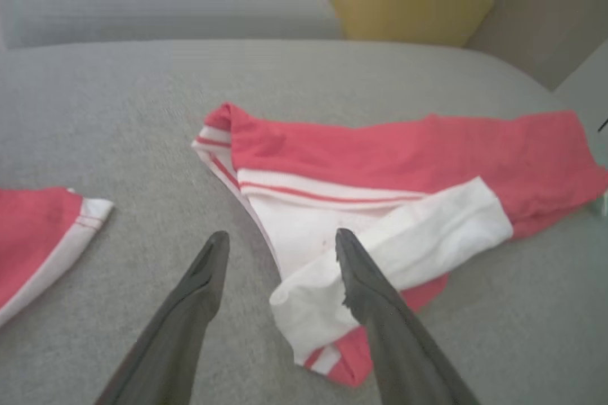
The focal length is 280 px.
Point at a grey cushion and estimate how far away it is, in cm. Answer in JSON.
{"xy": [49, 21], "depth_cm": 33.3}
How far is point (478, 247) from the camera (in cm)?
13.8
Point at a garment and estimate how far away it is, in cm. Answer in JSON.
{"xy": [4, 237], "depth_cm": 11.5}
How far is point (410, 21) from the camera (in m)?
0.519
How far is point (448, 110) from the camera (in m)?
0.294
